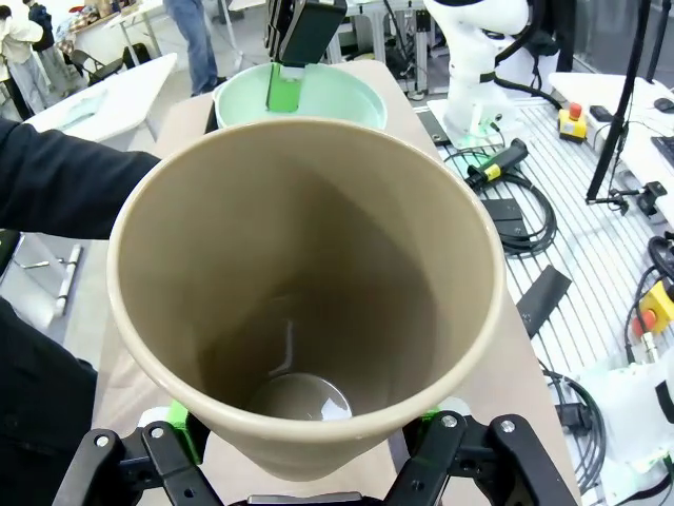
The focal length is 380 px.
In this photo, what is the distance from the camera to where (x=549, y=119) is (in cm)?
93.7

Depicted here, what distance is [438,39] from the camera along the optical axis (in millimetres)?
2478

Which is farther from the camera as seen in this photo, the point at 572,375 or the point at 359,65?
the point at 359,65

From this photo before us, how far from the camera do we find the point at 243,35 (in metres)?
3.681

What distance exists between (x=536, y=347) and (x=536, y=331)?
0.027 meters

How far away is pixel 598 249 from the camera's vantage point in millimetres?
652

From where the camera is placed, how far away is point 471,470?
0.298ft

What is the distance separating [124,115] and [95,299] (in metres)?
1.100

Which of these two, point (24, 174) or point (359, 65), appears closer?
point (24, 174)

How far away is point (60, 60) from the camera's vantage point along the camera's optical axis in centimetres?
328.0

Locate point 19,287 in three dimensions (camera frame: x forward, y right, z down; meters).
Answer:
(1.835, -1.948, 0.163)

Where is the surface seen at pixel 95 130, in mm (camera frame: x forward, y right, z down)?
(1026, -758, -424)

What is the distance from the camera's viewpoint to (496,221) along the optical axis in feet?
2.334

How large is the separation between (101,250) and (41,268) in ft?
1.725

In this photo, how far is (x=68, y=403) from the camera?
1.384 ft

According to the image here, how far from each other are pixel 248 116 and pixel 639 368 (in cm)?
72.6

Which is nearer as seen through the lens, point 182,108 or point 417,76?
point 182,108
